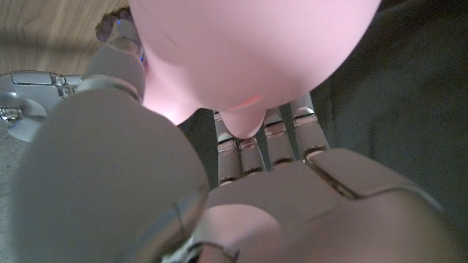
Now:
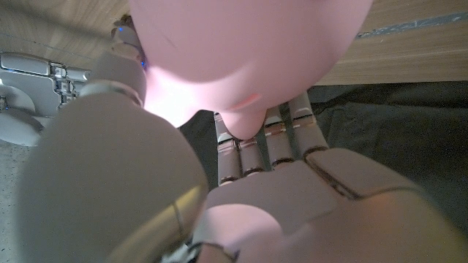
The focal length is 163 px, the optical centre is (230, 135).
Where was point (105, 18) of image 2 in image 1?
[88, 24]
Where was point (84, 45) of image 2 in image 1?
[67, 66]
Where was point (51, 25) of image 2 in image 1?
[39, 49]
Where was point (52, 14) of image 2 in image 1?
[42, 35]
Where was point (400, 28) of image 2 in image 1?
out of view
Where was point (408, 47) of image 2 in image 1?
out of view
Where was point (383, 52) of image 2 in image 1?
out of view
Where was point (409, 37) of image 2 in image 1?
out of view
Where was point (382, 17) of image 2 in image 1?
out of view
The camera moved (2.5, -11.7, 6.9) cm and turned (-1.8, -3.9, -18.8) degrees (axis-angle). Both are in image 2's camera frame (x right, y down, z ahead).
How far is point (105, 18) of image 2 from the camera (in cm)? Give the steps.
In image 1: (88, 24)
Lens distortion: small, but non-square pixels can throw off triangulation
Depth by eye ≈ 26.4 cm
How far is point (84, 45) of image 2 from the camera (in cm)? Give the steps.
In image 1: (67, 66)
Lens distortion: small, but non-square pixels can throw off triangulation
Depth by eye ≈ 40.7 cm
